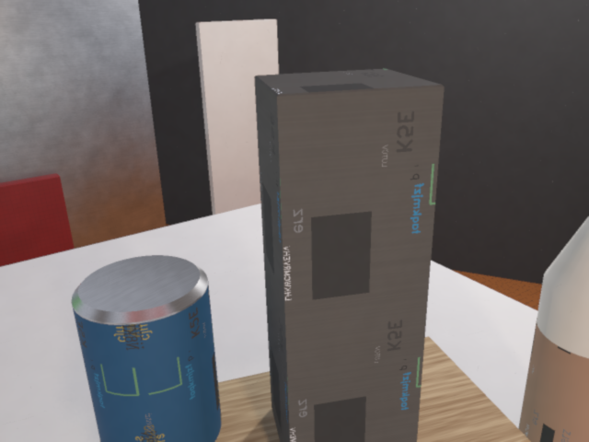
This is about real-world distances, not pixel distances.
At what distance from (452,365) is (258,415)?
14.9cm

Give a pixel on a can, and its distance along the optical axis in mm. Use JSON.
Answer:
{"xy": [149, 350], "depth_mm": 275}

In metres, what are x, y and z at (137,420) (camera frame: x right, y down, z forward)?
(-0.085, 0.108, 0.290)

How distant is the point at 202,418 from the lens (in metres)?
0.31

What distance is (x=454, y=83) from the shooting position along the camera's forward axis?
2.29 metres

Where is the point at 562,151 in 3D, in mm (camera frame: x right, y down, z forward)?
(1108, -287, 2215)

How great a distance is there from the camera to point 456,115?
7.669 ft

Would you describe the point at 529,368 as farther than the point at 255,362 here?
No

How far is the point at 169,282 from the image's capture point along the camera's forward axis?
0.976 ft

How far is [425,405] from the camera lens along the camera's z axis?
35.9cm

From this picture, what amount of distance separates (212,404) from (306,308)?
106mm

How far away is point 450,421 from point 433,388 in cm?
3.2

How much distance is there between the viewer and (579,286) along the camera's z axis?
351mm

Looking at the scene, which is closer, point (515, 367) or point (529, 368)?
point (529, 368)

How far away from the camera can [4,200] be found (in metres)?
1.67

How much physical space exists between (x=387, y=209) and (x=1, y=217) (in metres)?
1.73

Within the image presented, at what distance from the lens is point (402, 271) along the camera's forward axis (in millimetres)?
260

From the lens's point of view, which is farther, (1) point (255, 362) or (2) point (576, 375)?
(1) point (255, 362)
